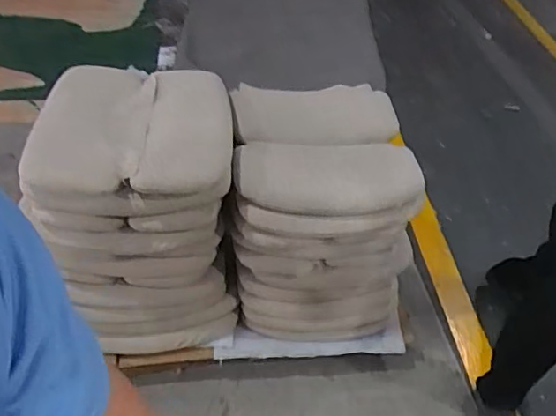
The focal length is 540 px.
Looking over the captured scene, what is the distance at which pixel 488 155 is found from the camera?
7.770ft

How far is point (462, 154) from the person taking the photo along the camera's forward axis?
7.959 feet

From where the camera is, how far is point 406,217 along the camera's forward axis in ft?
4.133

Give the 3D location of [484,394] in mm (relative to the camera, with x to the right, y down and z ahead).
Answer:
(598, 541, 1553)

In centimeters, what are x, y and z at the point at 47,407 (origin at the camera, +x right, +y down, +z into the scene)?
(-14.3, 12.4, 33.1)

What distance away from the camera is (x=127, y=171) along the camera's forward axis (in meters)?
1.124

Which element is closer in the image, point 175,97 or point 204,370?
point 175,97

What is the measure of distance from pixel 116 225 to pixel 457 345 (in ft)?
3.773

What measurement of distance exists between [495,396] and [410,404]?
9.50 inches

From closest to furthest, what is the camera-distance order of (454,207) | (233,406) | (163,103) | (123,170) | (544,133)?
(123,170) < (163,103) < (233,406) < (454,207) < (544,133)

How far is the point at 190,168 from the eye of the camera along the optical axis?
1.122 m

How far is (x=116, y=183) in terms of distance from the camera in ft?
3.670

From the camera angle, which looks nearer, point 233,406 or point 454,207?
point 233,406

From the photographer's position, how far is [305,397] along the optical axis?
1.559 m

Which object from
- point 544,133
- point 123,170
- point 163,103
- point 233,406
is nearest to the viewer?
point 123,170

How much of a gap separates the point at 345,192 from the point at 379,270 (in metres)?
0.290

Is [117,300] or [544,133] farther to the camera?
[544,133]

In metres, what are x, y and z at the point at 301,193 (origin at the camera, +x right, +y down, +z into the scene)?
(0.055, -0.034, 1.257)

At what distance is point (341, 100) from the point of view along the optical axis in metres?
1.495

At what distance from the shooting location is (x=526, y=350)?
1549 millimetres

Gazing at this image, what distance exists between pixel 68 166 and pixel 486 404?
1.294m

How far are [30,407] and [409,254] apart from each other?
1181 mm

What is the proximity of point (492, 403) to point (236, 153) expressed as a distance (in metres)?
1.018
